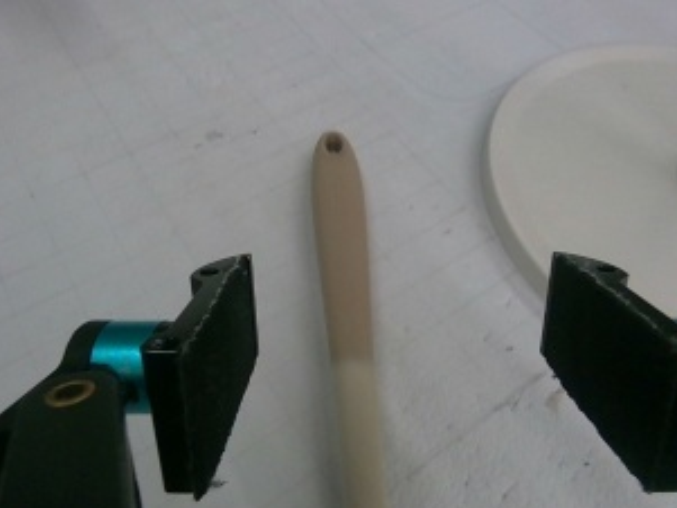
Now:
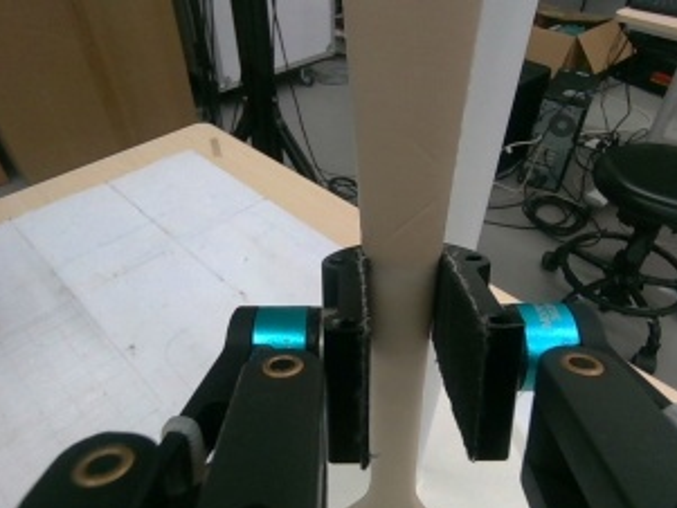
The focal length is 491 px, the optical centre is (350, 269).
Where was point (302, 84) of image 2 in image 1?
out of view
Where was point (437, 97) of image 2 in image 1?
moved
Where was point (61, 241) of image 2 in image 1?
out of view
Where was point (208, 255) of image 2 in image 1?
out of view
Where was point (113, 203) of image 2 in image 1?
out of view
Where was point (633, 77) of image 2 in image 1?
out of view
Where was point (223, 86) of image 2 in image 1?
out of view
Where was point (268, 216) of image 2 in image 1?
out of view
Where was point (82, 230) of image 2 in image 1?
out of view
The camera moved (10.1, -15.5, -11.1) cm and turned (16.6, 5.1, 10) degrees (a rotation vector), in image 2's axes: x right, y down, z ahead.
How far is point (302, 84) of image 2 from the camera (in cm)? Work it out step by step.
Match in image 1: out of view, so can't triangulate
Estimated depth ≈ 259.4 cm
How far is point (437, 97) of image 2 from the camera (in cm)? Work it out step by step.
Match in image 1: it moved, so can't triangulate
Estimated depth ≈ 7.4 cm
